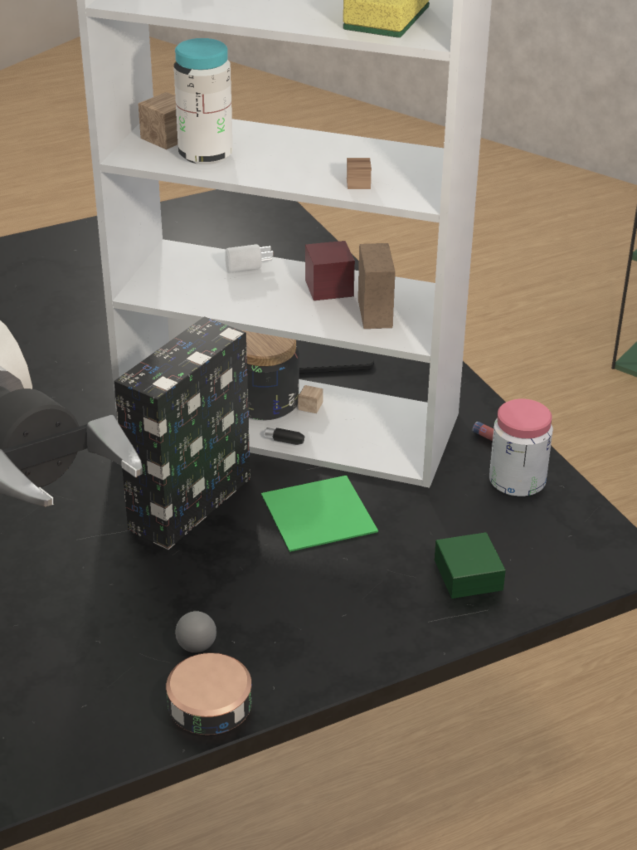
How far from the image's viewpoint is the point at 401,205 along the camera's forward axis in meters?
1.53

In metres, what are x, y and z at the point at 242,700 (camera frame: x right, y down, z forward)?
(-0.075, 0.271, 1.413)

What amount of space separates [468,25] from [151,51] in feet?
12.66

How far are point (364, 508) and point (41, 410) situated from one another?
508mm

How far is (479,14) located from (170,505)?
62.6 centimetres

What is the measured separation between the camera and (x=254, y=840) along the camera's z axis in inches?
93.42

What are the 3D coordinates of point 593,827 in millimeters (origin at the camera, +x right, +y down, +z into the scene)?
(460, 672, 2399)

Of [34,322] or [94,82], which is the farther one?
[34,322]

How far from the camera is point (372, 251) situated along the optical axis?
1660 millimetres

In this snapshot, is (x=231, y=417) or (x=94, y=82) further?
(x=231, y=417)

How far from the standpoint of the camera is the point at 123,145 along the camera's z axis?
1647 millimetres

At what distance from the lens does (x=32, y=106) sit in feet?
15.45

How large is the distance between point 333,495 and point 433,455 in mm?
128

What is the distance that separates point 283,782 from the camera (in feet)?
8.11

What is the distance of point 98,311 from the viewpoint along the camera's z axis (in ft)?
6.73

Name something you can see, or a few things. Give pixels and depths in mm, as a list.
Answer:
- cube (329, 271): 1699 mm
- charger (246, 257): 1756 mm

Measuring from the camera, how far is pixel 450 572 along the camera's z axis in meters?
1.57

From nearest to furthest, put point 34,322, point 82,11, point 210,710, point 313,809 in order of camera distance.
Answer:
1. point 210,710
2. point 82,11
3. point 34,322
4. point 313,809
